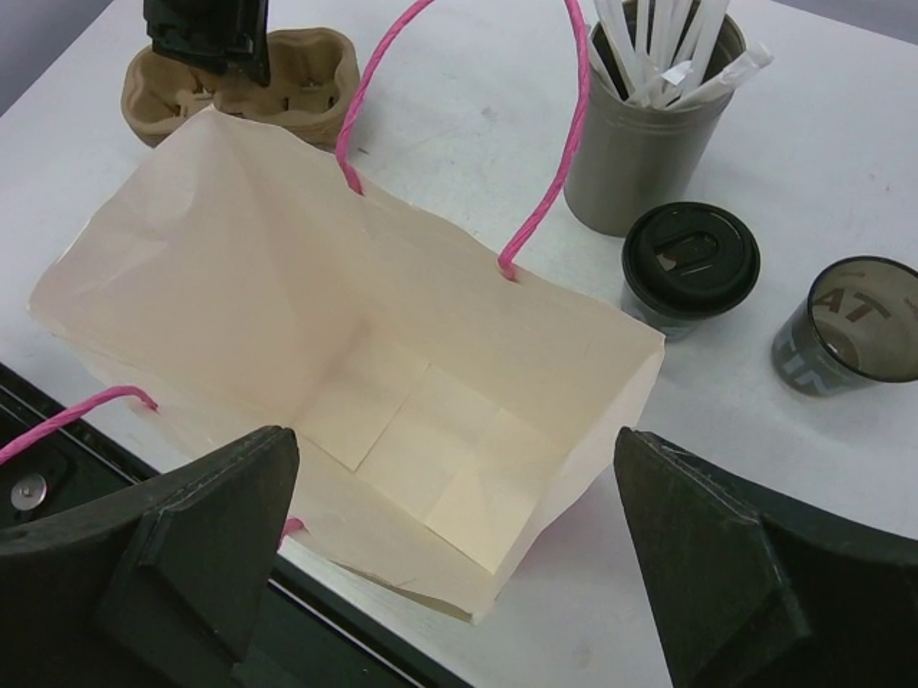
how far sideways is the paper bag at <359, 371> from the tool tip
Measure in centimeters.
7.9 cm left

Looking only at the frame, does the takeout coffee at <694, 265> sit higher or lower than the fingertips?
higher

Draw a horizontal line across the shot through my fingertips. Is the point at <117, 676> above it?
no

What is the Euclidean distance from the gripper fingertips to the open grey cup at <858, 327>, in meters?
0.415 m

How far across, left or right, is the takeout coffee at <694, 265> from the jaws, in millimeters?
160 mm right

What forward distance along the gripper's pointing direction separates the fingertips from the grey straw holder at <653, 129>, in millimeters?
266 mm

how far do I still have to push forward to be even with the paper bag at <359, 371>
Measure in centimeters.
20.7 cm

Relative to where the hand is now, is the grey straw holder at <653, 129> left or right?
right

